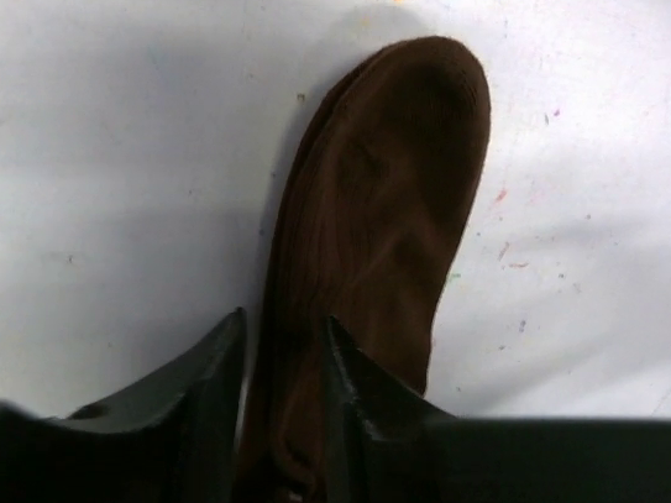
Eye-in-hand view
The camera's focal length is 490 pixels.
<question>Please say if the dark brown fabric sock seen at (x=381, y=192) is on the left or right of the tool.</question>
<answer>right</answer>
<question>Along the gripper's pointing direction, would the dark brown fabric sock lie beyond a 2cm advance? (yes/no)</question>
<answer>yes</answer>
